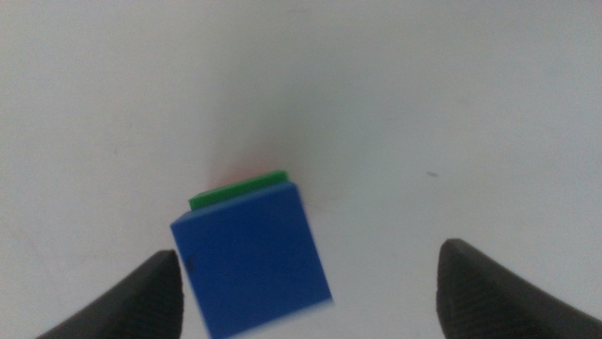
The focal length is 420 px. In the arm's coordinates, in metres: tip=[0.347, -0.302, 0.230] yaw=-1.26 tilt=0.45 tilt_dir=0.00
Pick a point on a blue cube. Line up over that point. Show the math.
Blue cube: at (251, 259)
Spot straight below the gripper: (289, 242)
Error right in the image ≈ -0.018 m
Error up in the image ≈ -0.007 m
Image right, in the arm's axes = (cos(yaw), sin(yaw)) = (cos(-1.26), sin(-1.26)) = (0.306, -0.952)
Image up, in the arm's axes = (-sin(yaw), cos(yaw)) = (0.952, 0.306)
Move = error right * image right + error up * image up = -0.018 * (0.306, -0.952) + (-0.007) * (0.952, 0.306) = (-0.012, 0.015) m
Target = tip + move = (0.347, -0.302) + (-0.012, 0.015) = (0.335, -0.287) m
Distance to move = sqrt((-0.012)^2 + 0.015^2) = 0.019 m
Lined up before the move (within 0.02 m)? 0.019 < 0.02, so yes
